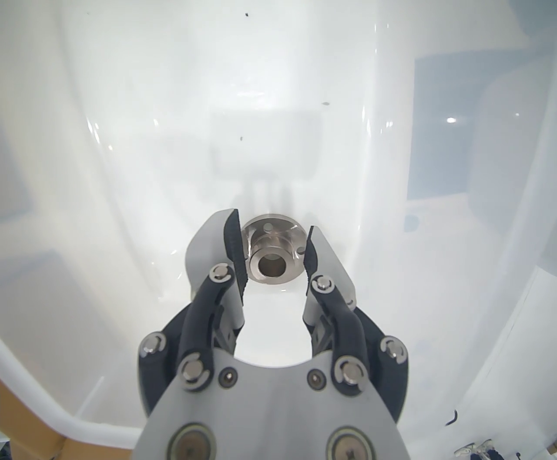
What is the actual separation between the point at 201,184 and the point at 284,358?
7.58 inches

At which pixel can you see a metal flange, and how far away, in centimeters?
[272, 261], 13.7 centimeters

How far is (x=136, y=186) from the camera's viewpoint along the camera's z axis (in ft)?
0.47

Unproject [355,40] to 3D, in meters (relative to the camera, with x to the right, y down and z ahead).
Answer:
(0.046, -0.104, 0.107)

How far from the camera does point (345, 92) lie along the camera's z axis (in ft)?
0.39

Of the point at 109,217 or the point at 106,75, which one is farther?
the point at 109,217

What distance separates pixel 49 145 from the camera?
0.428 ft

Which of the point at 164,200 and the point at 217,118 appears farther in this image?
the point at 164,200

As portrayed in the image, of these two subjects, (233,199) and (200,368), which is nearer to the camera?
(200,368)

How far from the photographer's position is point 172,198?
0.475ft

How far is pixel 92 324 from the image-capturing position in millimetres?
196

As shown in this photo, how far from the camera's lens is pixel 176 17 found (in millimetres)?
103

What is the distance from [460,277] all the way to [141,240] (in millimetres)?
272

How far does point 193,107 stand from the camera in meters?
0.12

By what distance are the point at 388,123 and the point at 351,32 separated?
53 millimetres

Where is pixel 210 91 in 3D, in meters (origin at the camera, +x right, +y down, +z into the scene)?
(-0.036, -0.082, 0.118)

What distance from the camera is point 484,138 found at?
127mm

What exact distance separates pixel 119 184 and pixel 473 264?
289 millimetres

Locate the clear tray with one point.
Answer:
(129,173)
